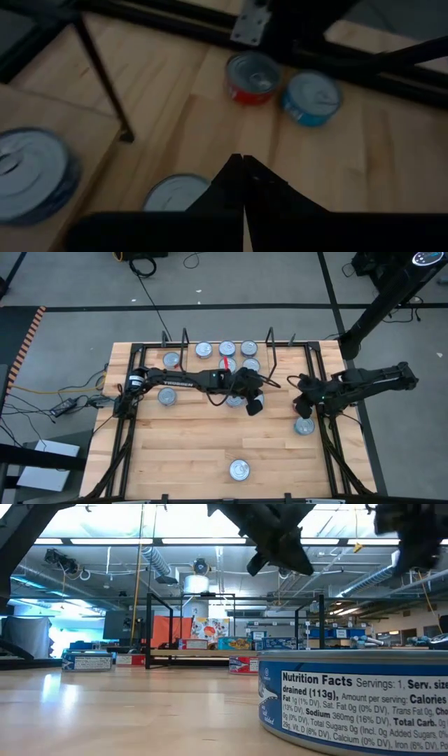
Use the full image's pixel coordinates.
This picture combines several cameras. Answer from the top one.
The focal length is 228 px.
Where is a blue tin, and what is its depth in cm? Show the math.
Location: (312, 97)
Edges: (291, 78), (331, 116)
Size in the image = sqrt((331 - 291)^2 + (116 - 78)^2) = 55 px
True size ≈ 8.1 cm
Depth = focal length * true size / size in the image = 228 * 8.1 / 55 = 33.6 cm
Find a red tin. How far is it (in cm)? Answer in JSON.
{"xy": [253, 79], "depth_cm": 33.7}
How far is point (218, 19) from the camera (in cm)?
41.7
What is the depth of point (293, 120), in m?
0.346
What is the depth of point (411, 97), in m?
0.391
